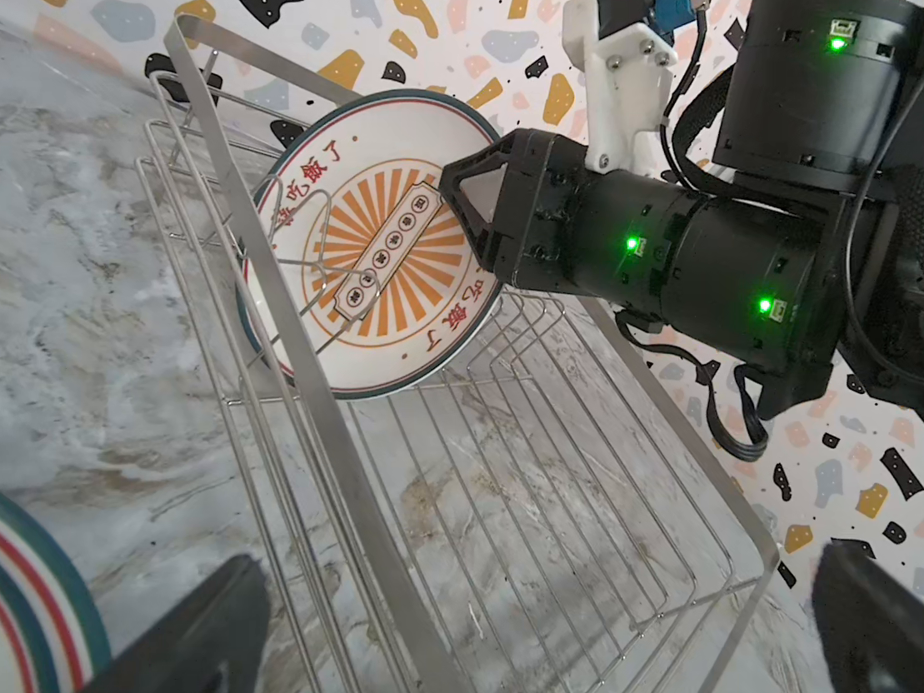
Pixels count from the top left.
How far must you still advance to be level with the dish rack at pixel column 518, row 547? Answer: around 20.0 centimetres
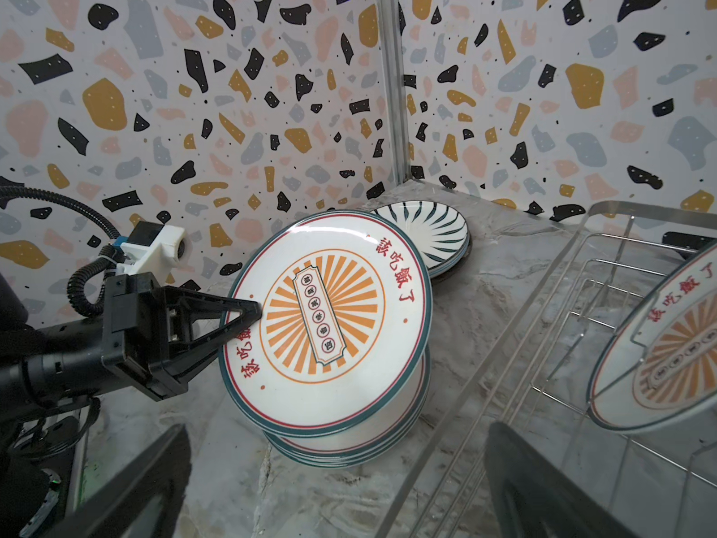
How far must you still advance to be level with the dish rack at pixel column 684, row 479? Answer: around 7.1 centimetres
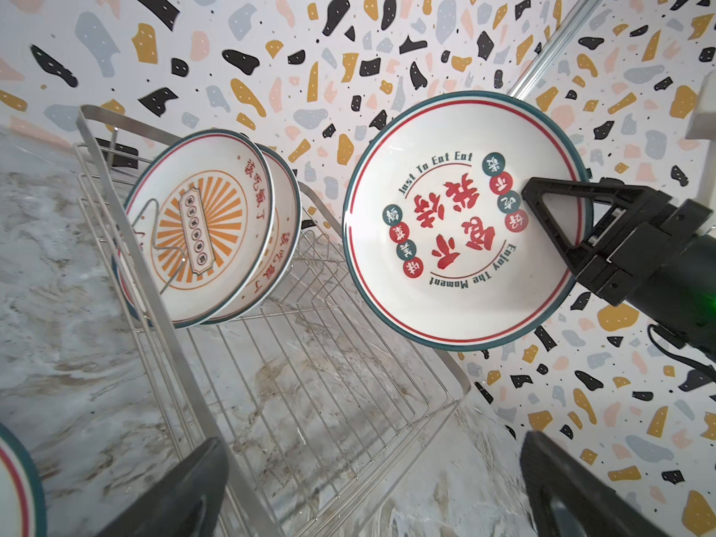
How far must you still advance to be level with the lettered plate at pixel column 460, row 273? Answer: around 18.1 centimetres
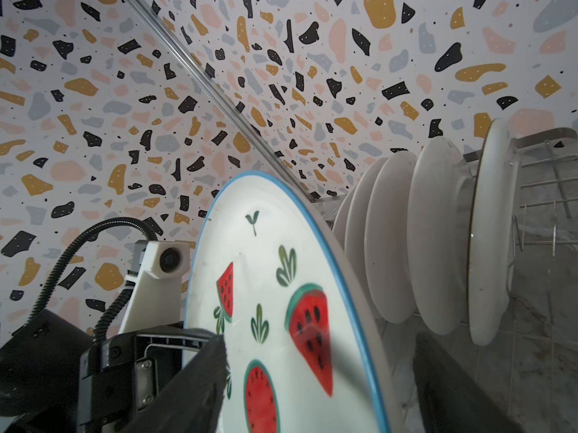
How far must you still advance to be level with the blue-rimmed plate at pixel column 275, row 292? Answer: around 3.5 centimetres
